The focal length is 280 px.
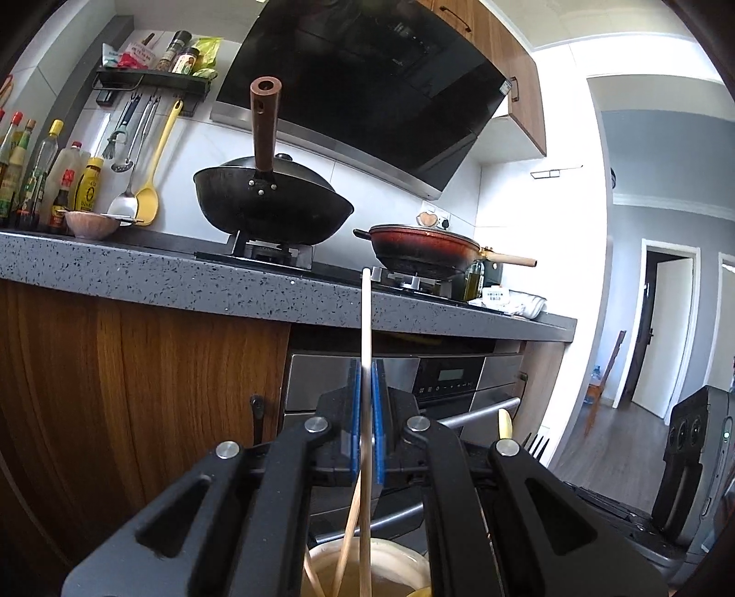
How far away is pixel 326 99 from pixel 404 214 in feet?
1.751

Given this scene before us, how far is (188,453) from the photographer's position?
0.246 metres

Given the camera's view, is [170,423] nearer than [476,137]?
Yes

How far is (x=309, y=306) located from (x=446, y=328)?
8.34 inches

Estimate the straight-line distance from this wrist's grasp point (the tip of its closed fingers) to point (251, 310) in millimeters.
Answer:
156

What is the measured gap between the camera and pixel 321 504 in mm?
363

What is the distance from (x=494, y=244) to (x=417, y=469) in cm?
132.0

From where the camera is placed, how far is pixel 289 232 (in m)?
0.511

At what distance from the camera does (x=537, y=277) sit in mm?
1007

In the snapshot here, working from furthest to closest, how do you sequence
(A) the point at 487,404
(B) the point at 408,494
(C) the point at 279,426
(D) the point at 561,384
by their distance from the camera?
(D) the point at 561,384 > (A) the point at 487,404 > (B) the point at 408,494 > (C) the point at 279,426

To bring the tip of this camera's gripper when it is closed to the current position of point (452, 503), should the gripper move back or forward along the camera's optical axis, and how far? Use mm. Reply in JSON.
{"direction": "back", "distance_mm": 81}

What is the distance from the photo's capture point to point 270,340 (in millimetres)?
288

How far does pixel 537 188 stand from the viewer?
101.7 cm

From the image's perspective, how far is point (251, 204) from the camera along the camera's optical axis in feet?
1.412

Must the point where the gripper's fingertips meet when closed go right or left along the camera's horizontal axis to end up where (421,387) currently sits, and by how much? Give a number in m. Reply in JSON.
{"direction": "right", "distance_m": 0.093}

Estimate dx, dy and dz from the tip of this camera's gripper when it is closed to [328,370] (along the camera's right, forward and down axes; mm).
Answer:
(-42, 202, 49)

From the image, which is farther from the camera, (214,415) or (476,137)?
(476,137)

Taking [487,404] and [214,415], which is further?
[487,404]

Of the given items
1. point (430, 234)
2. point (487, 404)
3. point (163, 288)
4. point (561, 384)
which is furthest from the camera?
point (561, 384)

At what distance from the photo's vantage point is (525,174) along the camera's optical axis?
1.064m

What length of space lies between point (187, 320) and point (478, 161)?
1.485 meters

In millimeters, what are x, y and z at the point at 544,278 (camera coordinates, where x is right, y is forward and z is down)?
(734, 982, -93)

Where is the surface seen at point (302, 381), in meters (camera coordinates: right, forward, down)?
(-0.071, 0.316, 0.093)

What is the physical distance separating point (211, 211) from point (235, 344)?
1.082 feet

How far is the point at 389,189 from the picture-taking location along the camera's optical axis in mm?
1007

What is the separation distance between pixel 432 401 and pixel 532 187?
3.627 ft

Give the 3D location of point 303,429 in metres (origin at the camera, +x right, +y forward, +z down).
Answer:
(-0.018, 0.079, 0.039)
